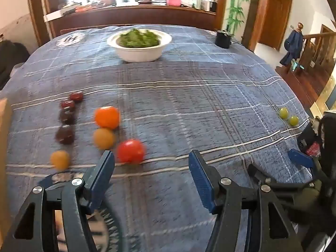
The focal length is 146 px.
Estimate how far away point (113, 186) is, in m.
0.168
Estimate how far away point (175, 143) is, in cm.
20.6
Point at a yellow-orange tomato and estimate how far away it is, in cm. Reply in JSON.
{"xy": [104, 138], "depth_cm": 20.1}
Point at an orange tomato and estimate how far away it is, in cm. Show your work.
Pixel: (106, 117)
Edges: (94, 118), (120, 118)
Size in the image = 120 - 94 = 26 px
Actual size ≈ 4.0 cm
Depth = focal length * actual size / size in the image = 146 * 4.0 / 26 = 22.5 cm
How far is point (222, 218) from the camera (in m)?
0.046
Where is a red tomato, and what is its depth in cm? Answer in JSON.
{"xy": [131, 150], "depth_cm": 17.8}
